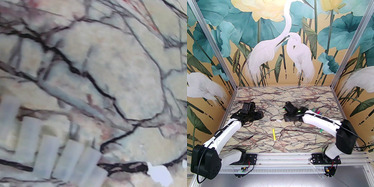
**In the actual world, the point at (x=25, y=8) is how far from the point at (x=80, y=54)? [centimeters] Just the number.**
6.8

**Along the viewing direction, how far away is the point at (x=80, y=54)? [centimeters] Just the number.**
22.6

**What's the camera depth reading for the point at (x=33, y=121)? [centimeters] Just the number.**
19.6

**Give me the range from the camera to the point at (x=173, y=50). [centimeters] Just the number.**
29.1

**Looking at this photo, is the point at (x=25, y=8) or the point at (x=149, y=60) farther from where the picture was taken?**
point at (x=149, y=60)

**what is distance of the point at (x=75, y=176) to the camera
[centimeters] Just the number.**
20.8

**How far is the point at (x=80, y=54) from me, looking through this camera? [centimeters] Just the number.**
22.6

